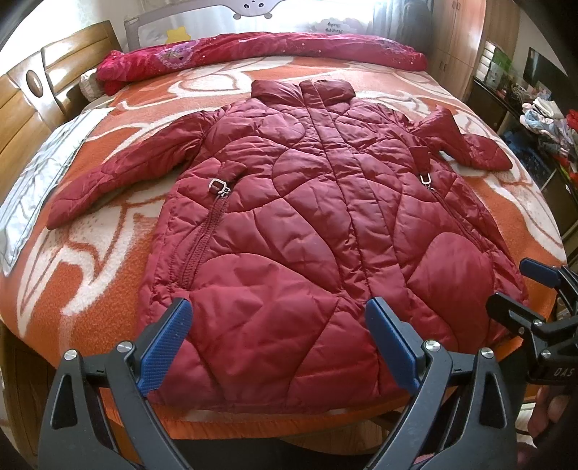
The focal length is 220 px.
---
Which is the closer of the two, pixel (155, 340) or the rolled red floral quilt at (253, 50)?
Pixel (155, 340).

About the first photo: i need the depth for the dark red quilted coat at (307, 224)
Approx. 9.6 inches.

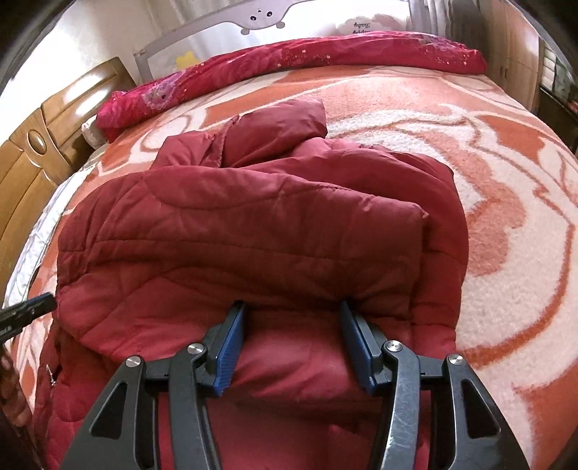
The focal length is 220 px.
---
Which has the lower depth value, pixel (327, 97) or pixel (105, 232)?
Pixel (105, 232).

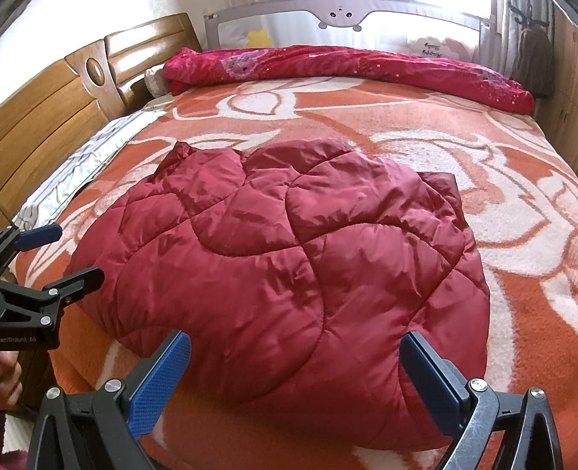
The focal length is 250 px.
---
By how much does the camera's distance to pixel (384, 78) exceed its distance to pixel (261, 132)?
Approx. 9.2 inches.

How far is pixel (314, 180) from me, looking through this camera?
Approx. 10.3 inches.

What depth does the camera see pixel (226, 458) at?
Approx. 6.2 inches.

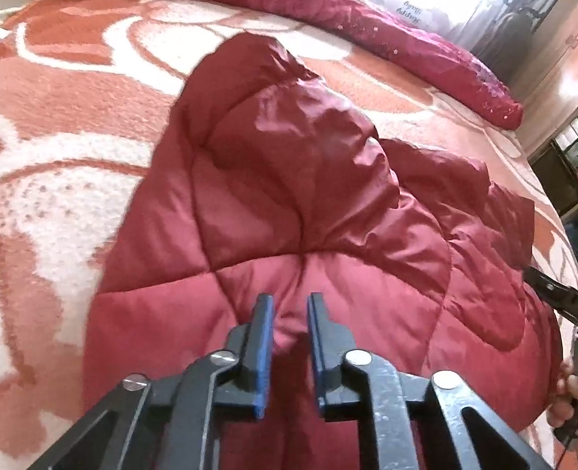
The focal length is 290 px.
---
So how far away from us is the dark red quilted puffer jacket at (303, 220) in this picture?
Approx. 5.9 inches.

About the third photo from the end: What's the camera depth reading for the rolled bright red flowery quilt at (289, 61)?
Approx. 22.2 inches.

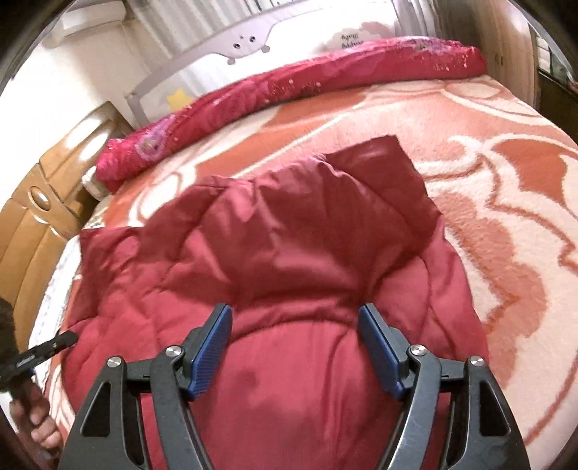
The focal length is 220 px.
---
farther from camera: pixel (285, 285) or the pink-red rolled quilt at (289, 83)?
The pink-red rolled quilt at (289, 83).

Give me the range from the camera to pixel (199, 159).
Approx. 22.1 inches.

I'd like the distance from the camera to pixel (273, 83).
Approx. 22.6 inches.

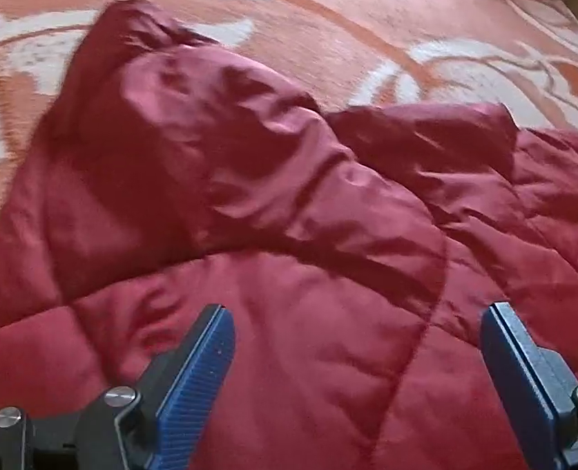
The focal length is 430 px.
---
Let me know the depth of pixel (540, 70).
Approx. 24.5 inches.

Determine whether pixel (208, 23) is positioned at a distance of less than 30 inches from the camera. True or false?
True.

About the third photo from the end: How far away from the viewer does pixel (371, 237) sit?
Approx. 6.2 inches.

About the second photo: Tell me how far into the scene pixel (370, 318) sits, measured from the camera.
Approx. 4.1 inches.

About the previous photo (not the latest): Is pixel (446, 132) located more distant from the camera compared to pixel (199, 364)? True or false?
True.

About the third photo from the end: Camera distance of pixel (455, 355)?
Approx. 5.1 inches.

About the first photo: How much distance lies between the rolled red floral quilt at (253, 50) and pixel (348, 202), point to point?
Approx. 38.9 inches.

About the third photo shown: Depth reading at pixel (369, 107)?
Approx. 24.8 inches.

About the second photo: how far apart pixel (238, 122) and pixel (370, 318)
Approx. 10.2 inches.

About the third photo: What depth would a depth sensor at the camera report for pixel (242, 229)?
Approx. 8.6 inches.

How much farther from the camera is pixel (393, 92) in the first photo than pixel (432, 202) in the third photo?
13.1 inches.

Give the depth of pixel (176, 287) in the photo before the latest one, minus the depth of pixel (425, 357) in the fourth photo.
1.0 inches.

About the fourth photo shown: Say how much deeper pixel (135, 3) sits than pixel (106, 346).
Approx. 12.6 inches.

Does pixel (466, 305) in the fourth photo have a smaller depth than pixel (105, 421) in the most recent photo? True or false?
False.

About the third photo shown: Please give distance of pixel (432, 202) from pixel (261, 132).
Approx. 18.0 inches.

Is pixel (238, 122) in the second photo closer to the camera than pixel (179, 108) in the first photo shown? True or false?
True.

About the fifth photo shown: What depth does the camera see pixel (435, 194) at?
Approx. 8.8 inches.

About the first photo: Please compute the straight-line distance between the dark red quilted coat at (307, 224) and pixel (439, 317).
Approx. 7.1 inches.

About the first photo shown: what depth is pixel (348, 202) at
Approx. 10.3 inches.

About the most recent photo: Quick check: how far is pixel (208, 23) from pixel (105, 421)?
Approx. 18.6 inches.

